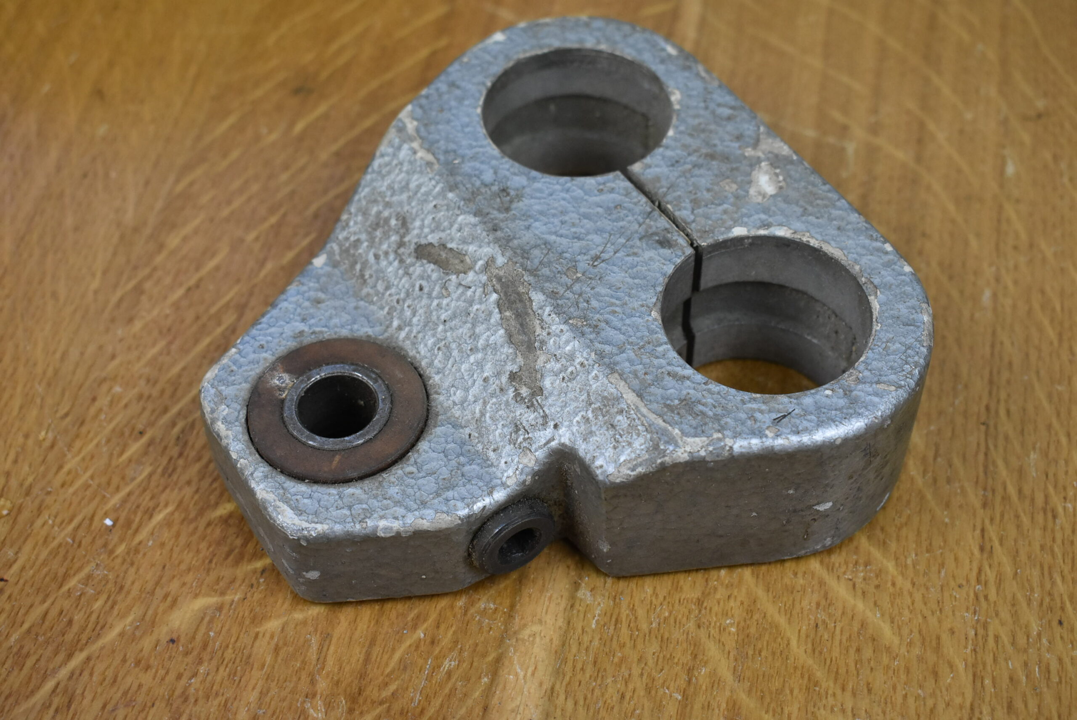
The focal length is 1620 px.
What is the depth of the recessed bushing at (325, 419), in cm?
26.0
